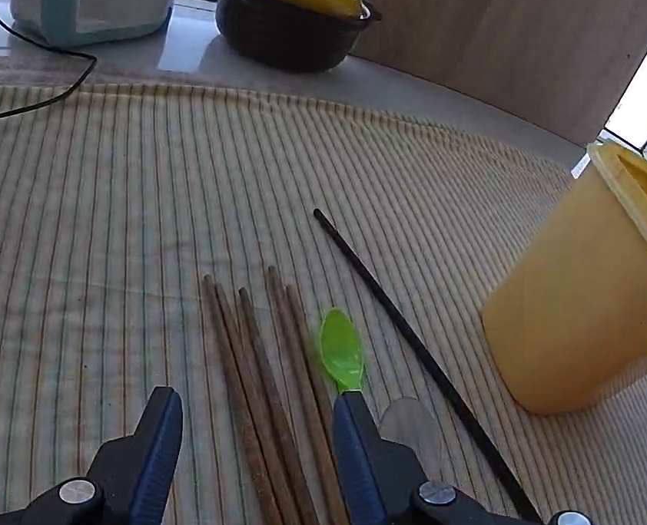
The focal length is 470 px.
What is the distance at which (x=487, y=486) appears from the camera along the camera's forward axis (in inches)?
8.74

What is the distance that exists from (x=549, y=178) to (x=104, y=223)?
521 mm

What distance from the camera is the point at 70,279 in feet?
0.665

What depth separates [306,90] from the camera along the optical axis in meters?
0.445

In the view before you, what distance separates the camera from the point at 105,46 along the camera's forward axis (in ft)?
1.212

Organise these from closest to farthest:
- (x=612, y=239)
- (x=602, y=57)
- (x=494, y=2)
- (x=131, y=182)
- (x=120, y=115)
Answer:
1. (x=612, y=239)
2. (x=131, y=182)
3. (x=120, y=115)
4. (x=494, y=2)
5. (x=602, y=57)

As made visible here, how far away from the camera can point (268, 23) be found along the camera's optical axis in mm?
412

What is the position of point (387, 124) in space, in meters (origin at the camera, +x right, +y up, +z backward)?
(0.064, 0.133, -0.443)

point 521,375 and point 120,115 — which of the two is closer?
point 521,375

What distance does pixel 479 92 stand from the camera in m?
0.665

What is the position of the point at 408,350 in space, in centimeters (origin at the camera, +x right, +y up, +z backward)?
(4.9, -4.9, -26.3)

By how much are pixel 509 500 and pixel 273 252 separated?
195 millimetres

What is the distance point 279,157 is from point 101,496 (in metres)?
0.291

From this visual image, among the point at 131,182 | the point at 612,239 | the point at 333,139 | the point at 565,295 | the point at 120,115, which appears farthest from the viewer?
the point at 333,139

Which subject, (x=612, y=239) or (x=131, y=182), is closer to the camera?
(x=612, y=239)

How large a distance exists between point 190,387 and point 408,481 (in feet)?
0.437

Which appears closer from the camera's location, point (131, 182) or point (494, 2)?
point (131, 182)

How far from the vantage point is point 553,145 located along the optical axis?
2.313 feet

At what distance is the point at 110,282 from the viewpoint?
21.1 cm

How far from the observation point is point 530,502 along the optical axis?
0.217m

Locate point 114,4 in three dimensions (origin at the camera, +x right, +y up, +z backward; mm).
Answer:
(-172, 230, -340)

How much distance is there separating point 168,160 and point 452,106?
0.438 m

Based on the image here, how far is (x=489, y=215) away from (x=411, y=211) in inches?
3.89
